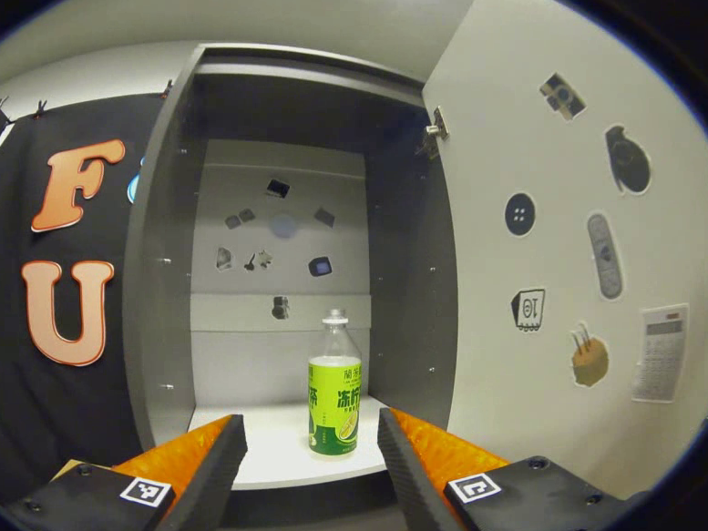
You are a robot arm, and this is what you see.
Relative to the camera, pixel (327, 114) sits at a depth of 462 millimeters.
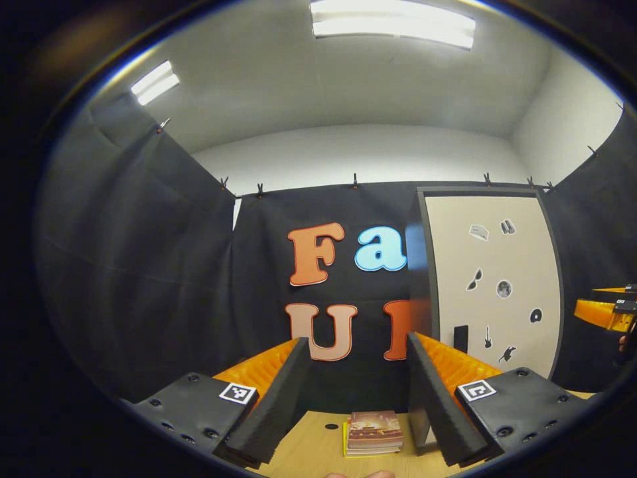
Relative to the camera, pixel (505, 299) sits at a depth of 310 millimeters.
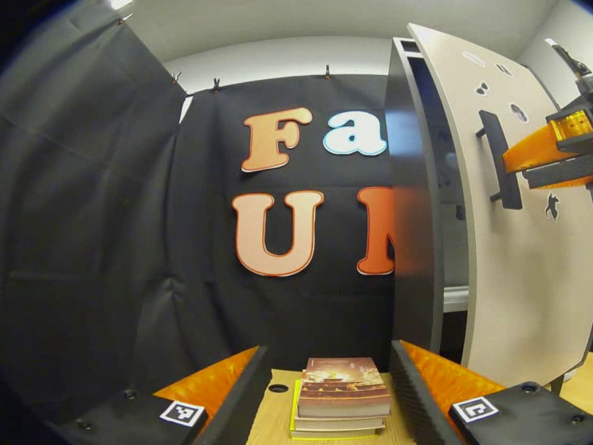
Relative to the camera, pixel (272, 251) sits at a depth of 810 millimeters.
